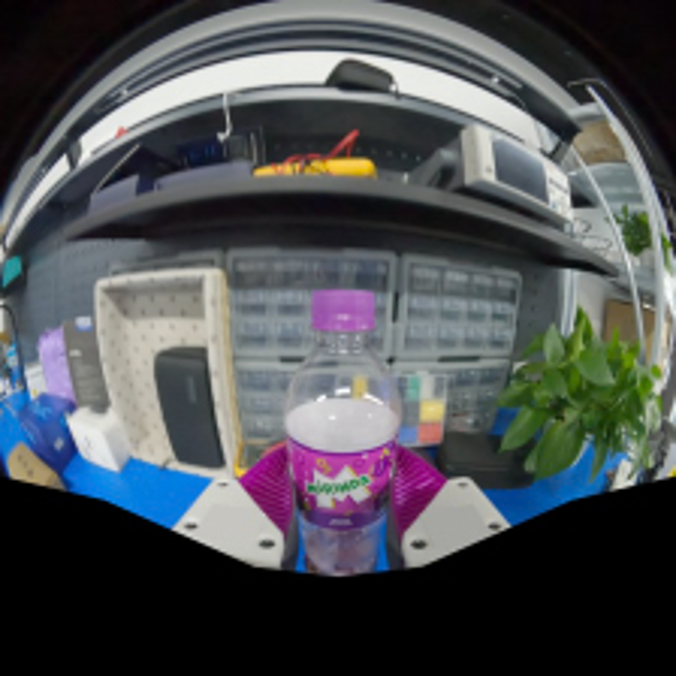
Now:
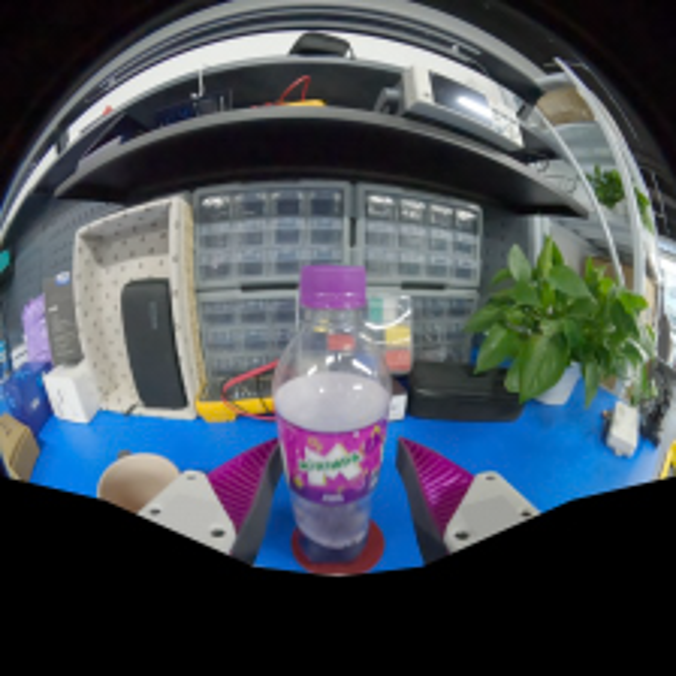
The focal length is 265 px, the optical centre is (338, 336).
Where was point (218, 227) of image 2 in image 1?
[256, 295]
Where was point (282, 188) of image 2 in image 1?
[324, 258]
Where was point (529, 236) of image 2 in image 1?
[559, 287]
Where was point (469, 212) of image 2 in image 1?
[509, 281]
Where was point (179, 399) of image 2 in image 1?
[216, 460]
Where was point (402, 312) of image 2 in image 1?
[439, 390]
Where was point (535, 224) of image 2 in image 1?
[566, 275]
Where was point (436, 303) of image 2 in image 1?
[469, 373]
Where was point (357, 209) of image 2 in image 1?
[401, 283]
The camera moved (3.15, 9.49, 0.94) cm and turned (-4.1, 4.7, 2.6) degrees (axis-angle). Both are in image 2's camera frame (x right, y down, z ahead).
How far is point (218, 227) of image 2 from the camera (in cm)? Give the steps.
Match in image 1: (256, 295)
Lens distortion: too large to triangulate
Depth ≈ 38.3 cm
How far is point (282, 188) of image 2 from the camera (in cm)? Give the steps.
Match in image 1: (324, 258)
Lens distortion: too large to triangulate
Depth ≈ 38.1 cm
